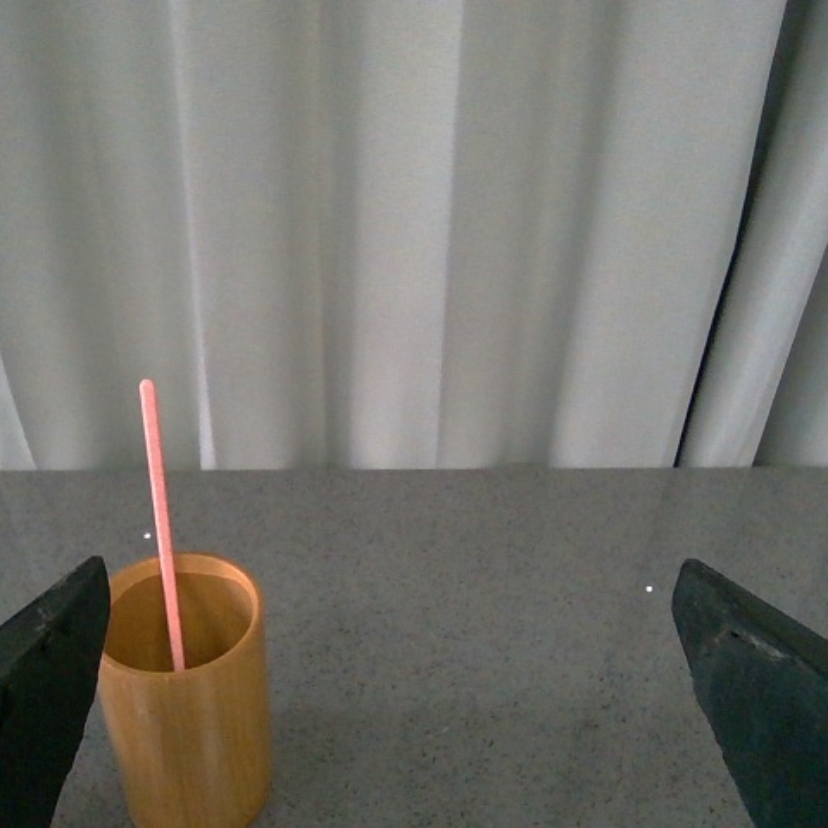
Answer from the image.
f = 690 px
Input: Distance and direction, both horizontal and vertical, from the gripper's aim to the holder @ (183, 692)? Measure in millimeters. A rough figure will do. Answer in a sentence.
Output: Adjust 67 millimetres left and 176 millimetres down.
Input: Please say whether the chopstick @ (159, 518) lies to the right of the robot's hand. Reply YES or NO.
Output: NO
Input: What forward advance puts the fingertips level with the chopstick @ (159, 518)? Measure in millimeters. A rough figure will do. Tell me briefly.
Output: Around 197 millimetres to go.
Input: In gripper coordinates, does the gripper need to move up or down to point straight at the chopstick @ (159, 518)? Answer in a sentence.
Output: Shift down.
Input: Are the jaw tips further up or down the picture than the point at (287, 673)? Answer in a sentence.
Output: The jaw tips are further up in the picture.
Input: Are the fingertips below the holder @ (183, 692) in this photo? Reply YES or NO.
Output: NO.
